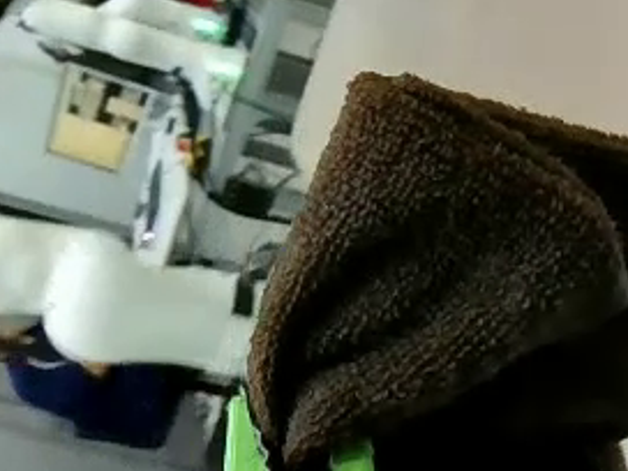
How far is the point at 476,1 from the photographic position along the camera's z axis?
0.641m

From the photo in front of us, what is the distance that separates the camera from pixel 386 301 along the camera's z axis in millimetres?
125

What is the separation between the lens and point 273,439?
0.419 feet

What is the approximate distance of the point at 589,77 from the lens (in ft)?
1.536

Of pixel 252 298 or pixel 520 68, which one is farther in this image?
pixel 252 298

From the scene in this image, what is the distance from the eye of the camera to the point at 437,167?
12.0 centimetres

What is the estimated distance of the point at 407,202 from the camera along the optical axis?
12.2cm

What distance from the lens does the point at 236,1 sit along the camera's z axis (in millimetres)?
2605

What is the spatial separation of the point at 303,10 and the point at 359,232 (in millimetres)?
2364

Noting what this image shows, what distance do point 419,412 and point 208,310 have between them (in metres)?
0.773

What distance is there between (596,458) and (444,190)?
0.061 metres

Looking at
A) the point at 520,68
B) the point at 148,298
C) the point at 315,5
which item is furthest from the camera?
the point at 315,5

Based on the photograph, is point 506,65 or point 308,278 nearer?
point 308,278

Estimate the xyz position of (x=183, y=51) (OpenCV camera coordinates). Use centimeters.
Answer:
(-36.3, -51.2, 230.9)

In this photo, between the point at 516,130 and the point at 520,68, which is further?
the point at 520,68

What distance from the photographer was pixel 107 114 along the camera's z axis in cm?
307.7

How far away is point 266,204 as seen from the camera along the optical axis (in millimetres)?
2427

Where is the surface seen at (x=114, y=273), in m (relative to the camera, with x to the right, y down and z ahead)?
(-0.208, 0.041, 0.868)

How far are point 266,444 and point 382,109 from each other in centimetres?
5.4

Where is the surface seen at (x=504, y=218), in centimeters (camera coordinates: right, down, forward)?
(2.7, -0.2, 11.9)

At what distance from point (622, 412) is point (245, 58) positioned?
218.8cm

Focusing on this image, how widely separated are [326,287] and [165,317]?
754 millimetres

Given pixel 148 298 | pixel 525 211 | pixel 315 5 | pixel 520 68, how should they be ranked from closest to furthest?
pixel 525 211 → pixel 520 68 → pixel 148 298 → pixel 315 5
